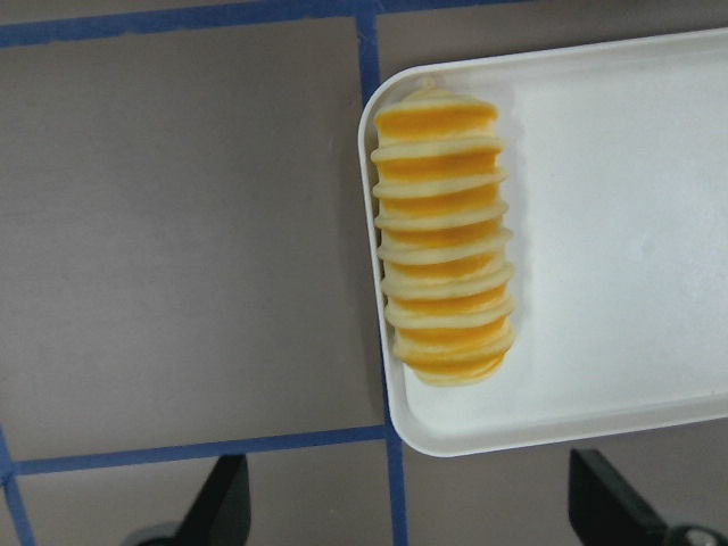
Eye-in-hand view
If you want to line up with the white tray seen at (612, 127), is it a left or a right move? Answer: The side of the gripper that the white tray seen at (612, 127) is on is the right.
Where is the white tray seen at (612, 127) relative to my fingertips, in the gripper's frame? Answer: In the end effector's own frame, reaching the white tray seen at (612, 127) takes a move of 11.7 cm right, 12.0 cm up and 13.2 cm forward.
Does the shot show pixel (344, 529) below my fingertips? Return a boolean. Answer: True.
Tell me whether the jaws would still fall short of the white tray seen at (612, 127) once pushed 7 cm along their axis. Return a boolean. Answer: True
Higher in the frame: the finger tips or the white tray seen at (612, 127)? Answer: The white tray seen at (612, 127) is higher in the frame.
